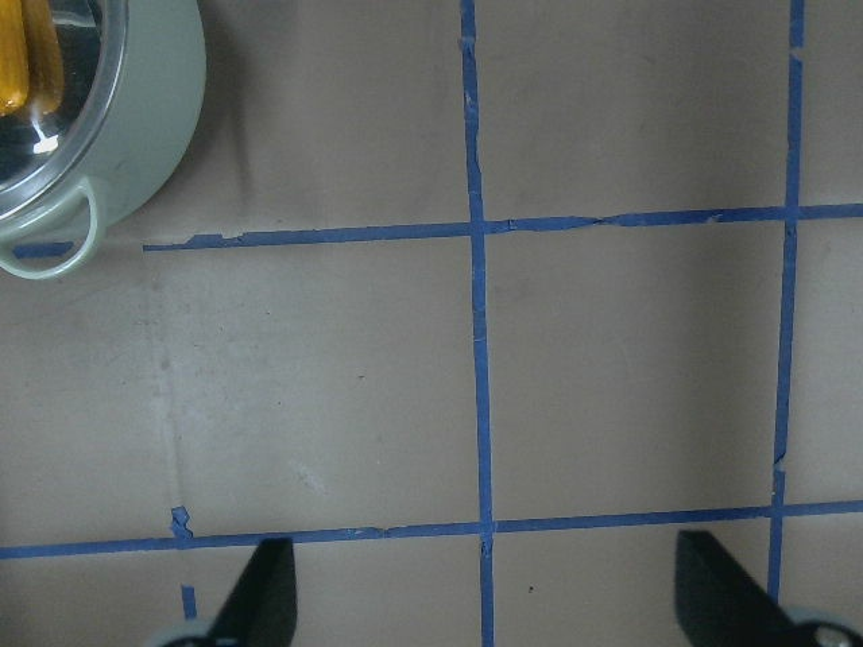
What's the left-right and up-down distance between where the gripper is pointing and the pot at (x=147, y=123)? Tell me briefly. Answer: Go 17.9 centimeters left and 15.5 centimeters up.
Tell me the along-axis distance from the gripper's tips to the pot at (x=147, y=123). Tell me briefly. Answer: About 21.6 centimeters, forward only.
